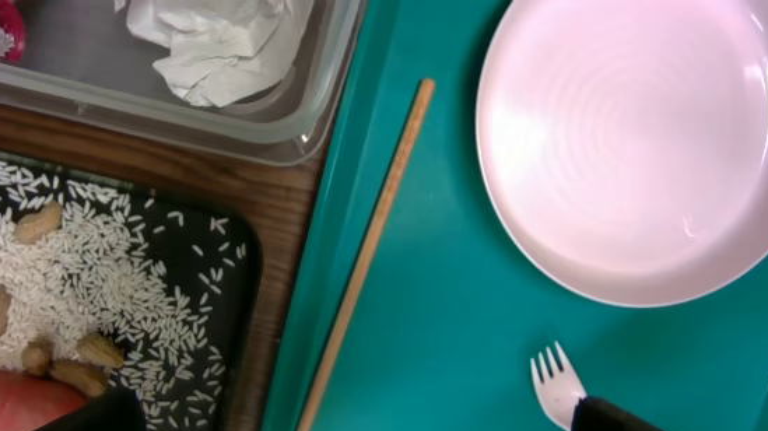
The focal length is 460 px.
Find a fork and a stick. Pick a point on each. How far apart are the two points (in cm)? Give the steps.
Fork: pixel (558, 386), depth: about 24.8 cm
Stick: pixel (424, 95), depth: about 22.6 cm
Difference in the image plane: about 17.0 cm
Depth difference = 24.8 - 22.6 = 2.2 cm
Total distance = sqrt(difference in the image plane^2 + depth difference^2) = sqrt(17.0^2 + 2.2^2) = 17.1 cm
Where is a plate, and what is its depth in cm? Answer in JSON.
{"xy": [640, 112], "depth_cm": 23.7}
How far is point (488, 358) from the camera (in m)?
0.251
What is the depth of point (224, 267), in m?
0.232
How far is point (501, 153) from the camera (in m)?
0.230
